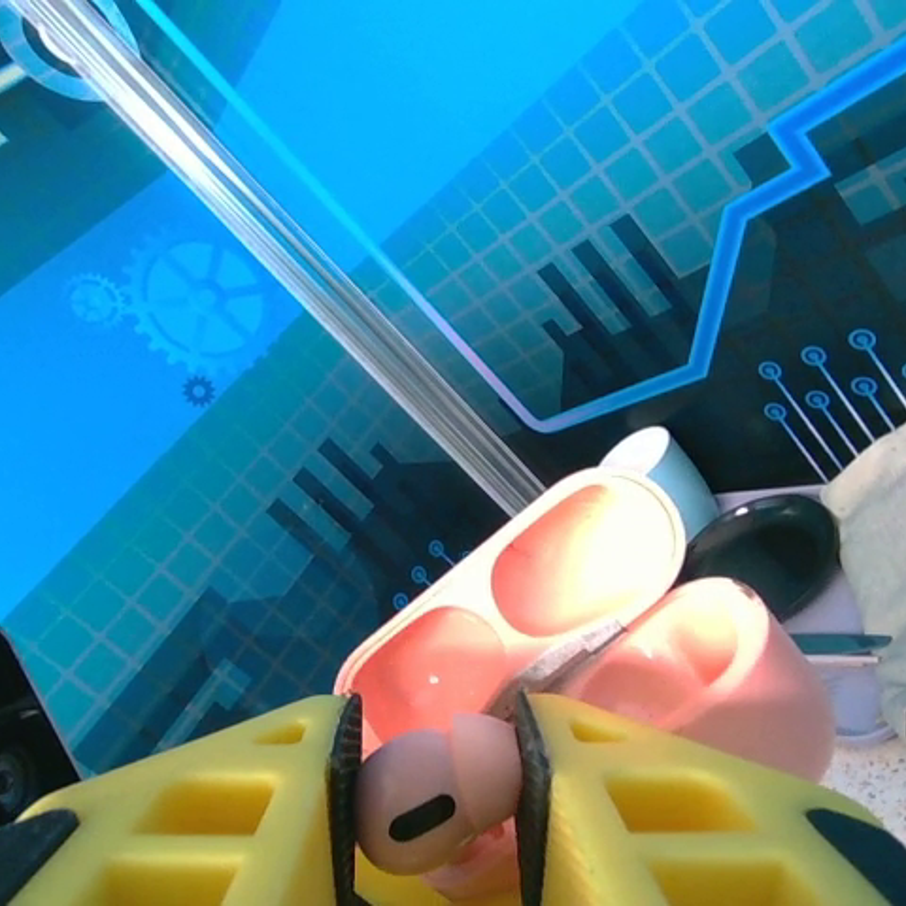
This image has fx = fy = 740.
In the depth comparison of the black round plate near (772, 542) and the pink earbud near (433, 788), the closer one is the pink earbud.
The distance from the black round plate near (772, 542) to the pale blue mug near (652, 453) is 13.2 centimetres.
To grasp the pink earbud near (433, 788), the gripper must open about 1.3 centimetres.
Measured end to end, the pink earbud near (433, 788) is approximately 1.9 centimetres.
